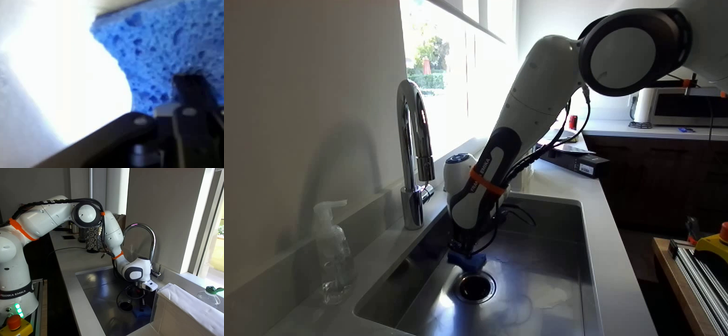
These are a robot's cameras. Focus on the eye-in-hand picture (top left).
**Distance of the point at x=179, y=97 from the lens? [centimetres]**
14.7 cm

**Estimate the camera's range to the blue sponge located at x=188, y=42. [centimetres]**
15.4 cm

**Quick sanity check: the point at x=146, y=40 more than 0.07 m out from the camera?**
Yes

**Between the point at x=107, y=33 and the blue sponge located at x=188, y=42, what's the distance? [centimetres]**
3.7 cm

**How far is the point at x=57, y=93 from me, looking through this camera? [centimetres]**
19.3 cm

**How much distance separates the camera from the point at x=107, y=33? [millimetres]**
154 mm

